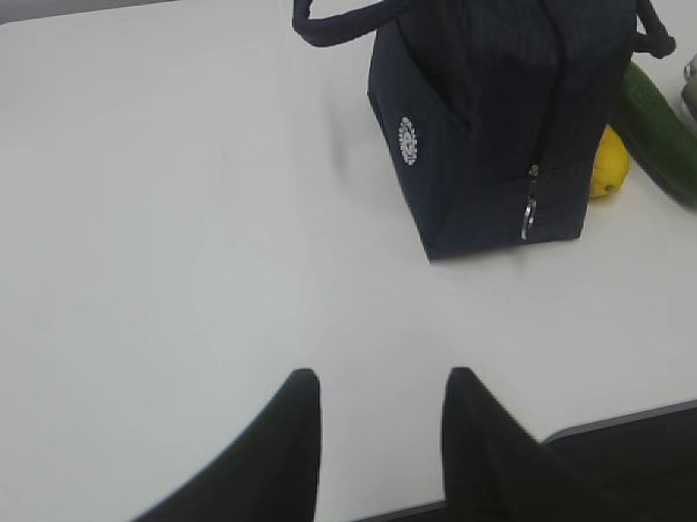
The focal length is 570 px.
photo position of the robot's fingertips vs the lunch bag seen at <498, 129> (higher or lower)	lower
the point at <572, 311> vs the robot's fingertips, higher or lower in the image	higher
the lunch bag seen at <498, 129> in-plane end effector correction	7.3 centimetres to the right, 2.6 centimetres up
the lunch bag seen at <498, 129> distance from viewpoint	34.4 centimetres
